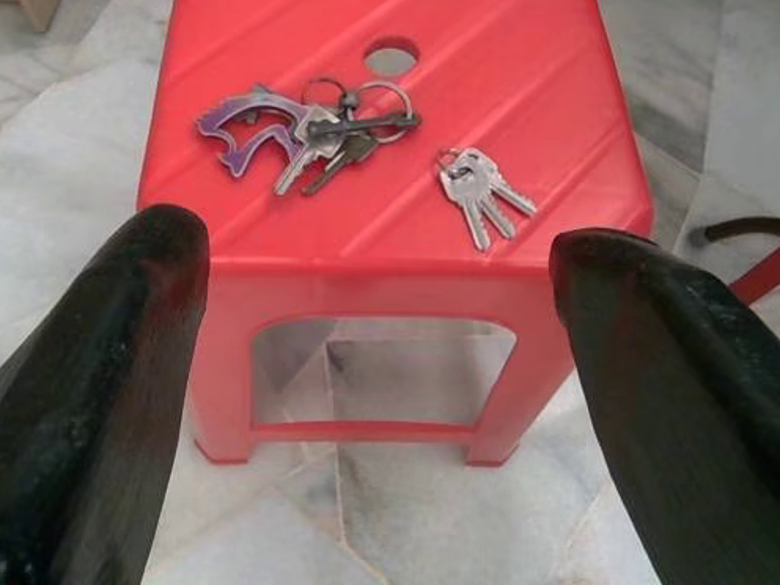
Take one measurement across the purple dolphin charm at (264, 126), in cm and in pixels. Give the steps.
True span ≈ 4.4 cm
Edge pixels: (223, 141), (308, 111)
Apparent span = √((308 − 223)² + (141 − 111)²) = 90 px
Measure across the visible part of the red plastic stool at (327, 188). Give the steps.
True span ≈ 24.9 cm
Edge pixels: (142, 186), (647, 192)
Apparent span = √((647 − 142)² + (192 − 186)²) = 505 px
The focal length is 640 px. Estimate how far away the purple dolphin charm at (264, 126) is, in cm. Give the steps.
Depth = focal length × true span ÷ apparent span = 640 × 4.4 ÷ 90 = 31.3 cm
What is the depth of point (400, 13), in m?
0.37
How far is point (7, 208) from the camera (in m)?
0.80
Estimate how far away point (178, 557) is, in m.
0.62
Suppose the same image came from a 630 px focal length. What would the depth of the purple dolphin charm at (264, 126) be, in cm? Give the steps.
Depth = focal length × true span ÷ apparent span = 630 × 4.4 ÷ 90 = 30.8 cm
